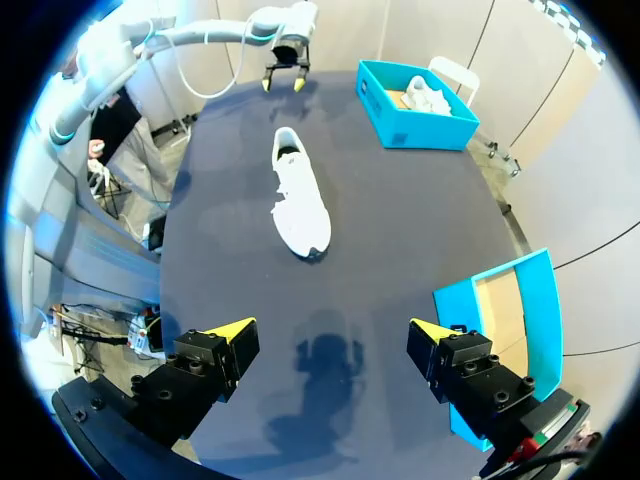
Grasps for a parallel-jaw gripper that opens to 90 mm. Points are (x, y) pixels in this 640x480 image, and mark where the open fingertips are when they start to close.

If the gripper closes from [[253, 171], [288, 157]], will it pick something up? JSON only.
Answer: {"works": false, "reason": "slips"}

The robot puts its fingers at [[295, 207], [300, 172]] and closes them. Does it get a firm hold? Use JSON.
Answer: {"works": false, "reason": "too_narrow"}

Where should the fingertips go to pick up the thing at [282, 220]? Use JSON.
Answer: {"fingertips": [[276, 195], [318, 183]]}

